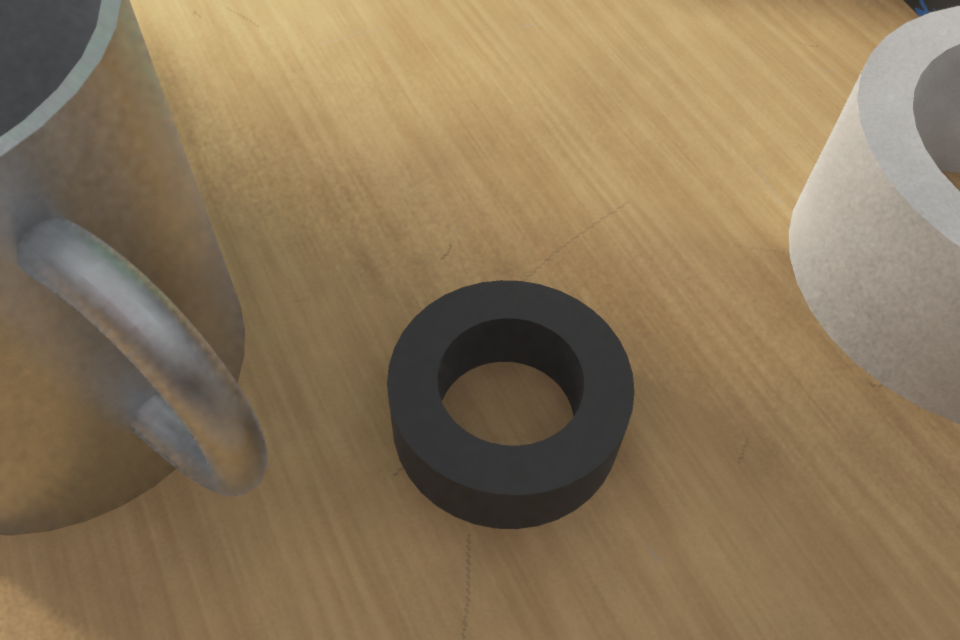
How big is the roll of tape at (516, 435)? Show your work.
Physical size ≈ 5.6 cm
Edge pixels: (497, 281), (528, 527)
Size in the image = √((528 − 497)² + (527 − 281)²) = 248 px
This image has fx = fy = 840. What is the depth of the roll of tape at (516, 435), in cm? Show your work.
Depth = focal length × physical size ÷ size in the image = 840 × 5.6 ÷ 248 = 19.0 cm
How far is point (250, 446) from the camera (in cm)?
13.3
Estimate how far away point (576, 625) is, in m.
0.172
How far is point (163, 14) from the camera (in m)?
0.281
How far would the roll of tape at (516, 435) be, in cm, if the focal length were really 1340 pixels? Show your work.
Depth = focal length × physical size ÷ size in the image = 1340 × 5.6 ÷ 248 = 30.3 cm
